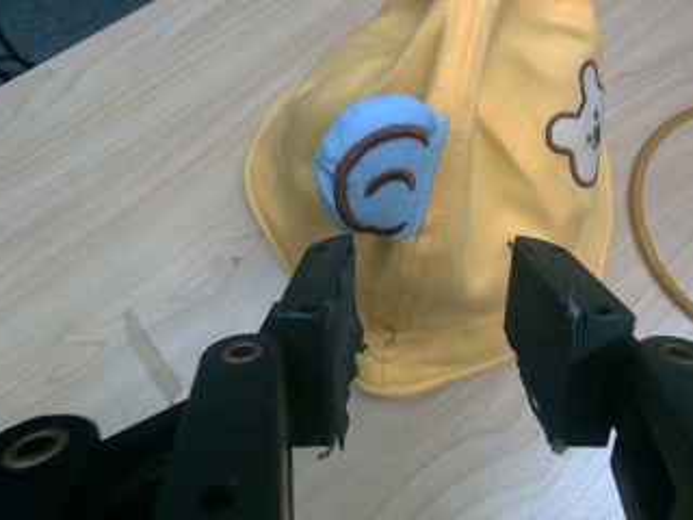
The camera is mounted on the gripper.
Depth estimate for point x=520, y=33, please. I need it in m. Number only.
0.167
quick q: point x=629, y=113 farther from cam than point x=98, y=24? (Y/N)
N.
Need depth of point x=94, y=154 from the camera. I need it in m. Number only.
0.303
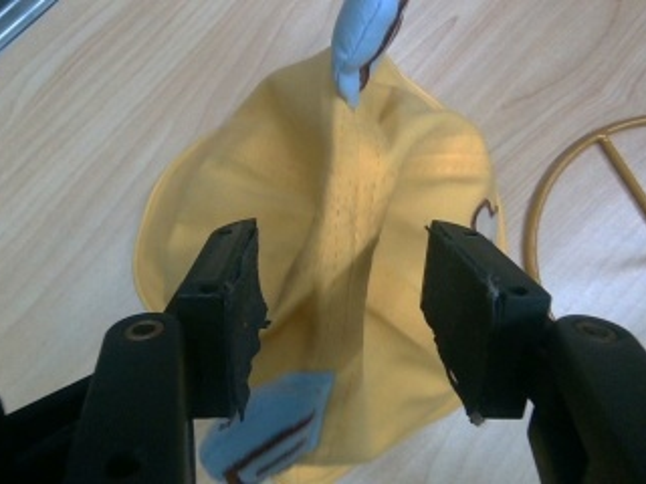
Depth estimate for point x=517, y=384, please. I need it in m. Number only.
0.078
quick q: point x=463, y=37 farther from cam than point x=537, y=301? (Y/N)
Y.
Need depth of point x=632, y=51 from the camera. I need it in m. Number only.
0.261
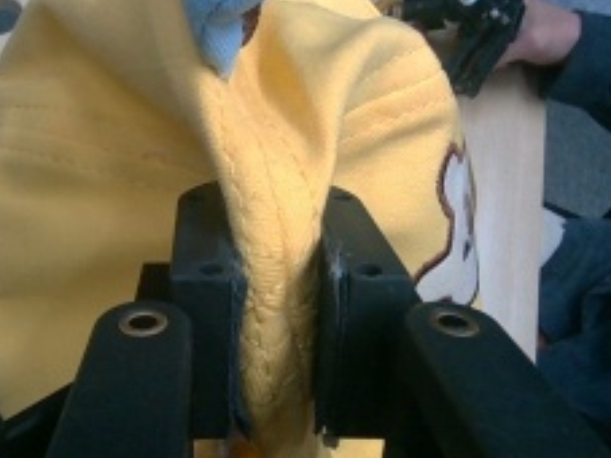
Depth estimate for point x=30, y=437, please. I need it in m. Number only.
0.062
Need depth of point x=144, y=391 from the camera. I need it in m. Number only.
0.060
